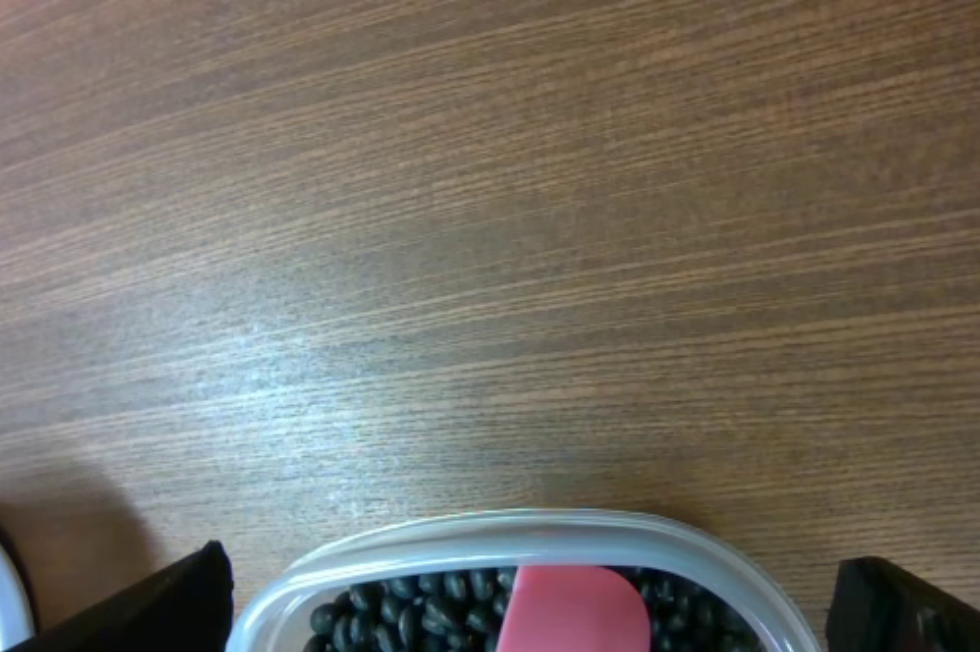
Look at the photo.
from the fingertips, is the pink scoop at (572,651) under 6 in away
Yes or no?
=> Yes
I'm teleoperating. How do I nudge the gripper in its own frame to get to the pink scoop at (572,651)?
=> Right by 0.3 in; down by 2.0 in; forward by 1.3 in
